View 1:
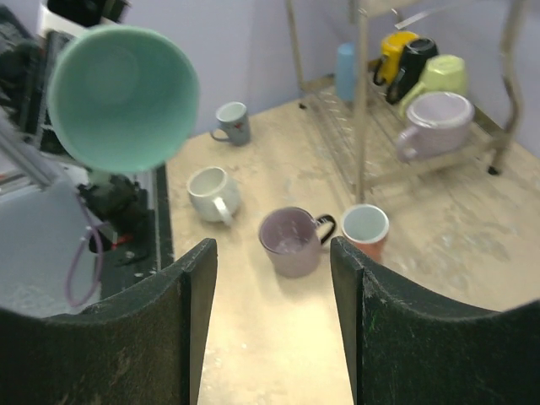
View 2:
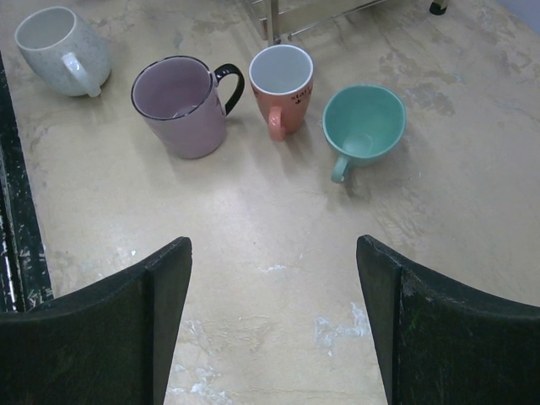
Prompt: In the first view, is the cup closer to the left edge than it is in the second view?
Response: no

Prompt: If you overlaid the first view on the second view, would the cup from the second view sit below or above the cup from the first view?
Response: above

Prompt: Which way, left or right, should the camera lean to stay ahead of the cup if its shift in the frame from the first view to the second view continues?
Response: left

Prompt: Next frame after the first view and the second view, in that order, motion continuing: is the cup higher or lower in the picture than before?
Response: higher

